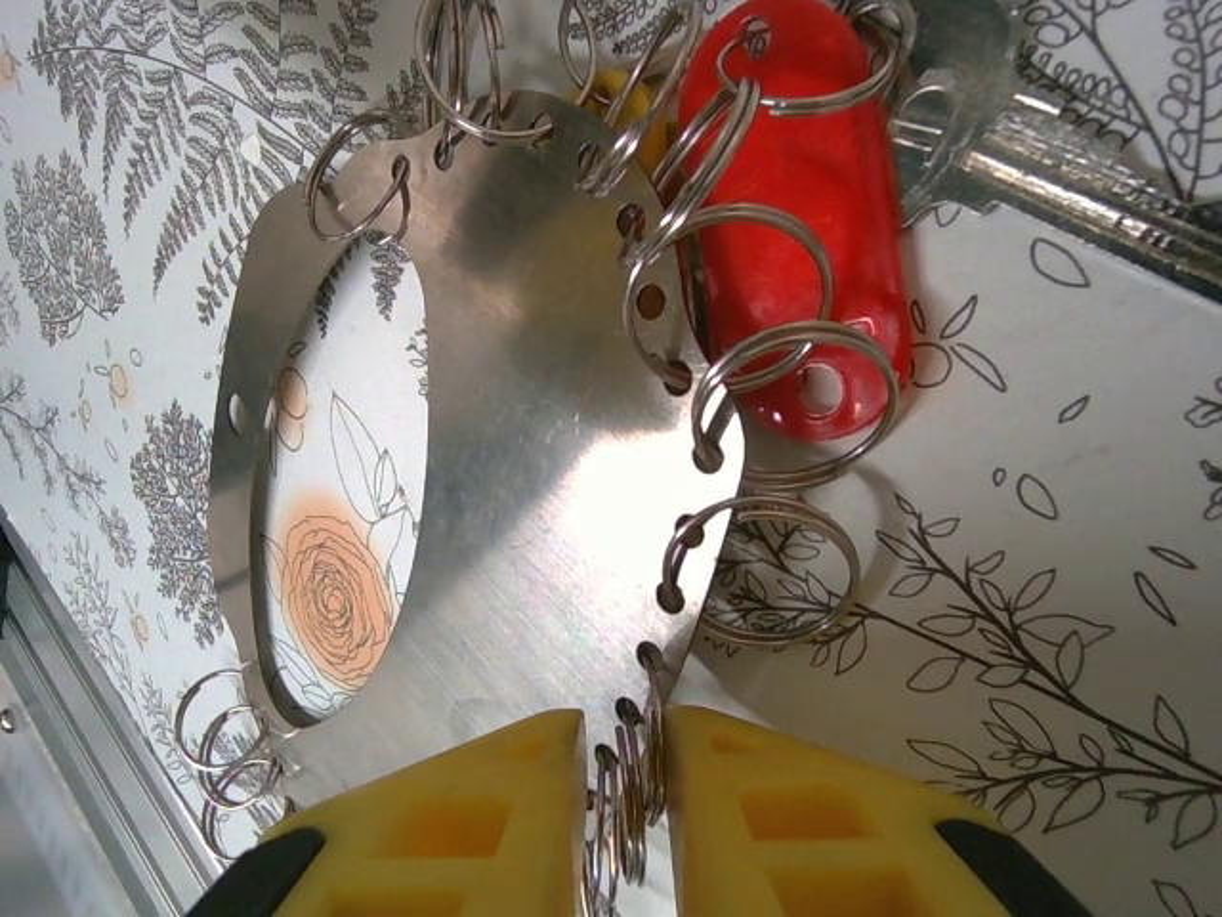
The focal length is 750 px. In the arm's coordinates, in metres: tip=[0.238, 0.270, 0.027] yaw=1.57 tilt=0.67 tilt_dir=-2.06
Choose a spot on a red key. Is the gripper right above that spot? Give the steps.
Red key: at (816, 167)
Spot straight below the gripper: (673, 705)
Offset right in the image ≈ 0.020 m
Offset up in the image ≈ 0.068 m
Image right, in the arm's axes = (cos(yaw), sin(yaw)) = (cos(1.57), sin(1.57)) = (0.001, 1.000)
Image up, in the arm's axes = (-sin(yaw), cos(yaw)) = (-1.000, 0.001)
Move = offset right × image right + offset up × image up = 0.020 × (0.001, 1.000) + 0.068 × (-1.000, 0.001) = (-0.068, 0.020) m
Target = tip + move = (0.238, 0.270) + (-0.068, 0.020) = (0.170, 0.290) m
Distance to move = √((-0.068)² + 0.020²) = 0.071 m
Lined up (within 0.02 m)? 0.071 ≥ 0.02, so no
